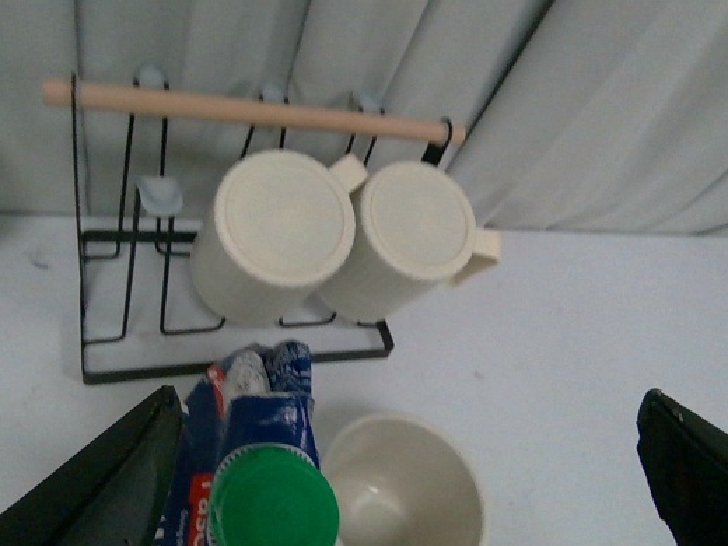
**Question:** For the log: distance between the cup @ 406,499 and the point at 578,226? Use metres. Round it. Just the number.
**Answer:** 0.40

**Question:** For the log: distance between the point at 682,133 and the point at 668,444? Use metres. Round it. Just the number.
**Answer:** 0.54

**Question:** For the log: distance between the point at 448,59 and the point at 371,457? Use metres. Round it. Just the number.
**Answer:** 0.27

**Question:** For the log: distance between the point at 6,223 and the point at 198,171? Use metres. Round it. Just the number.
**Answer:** 0.15

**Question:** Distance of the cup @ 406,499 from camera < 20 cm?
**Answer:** No

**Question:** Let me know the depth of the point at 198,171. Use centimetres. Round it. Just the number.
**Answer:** 40

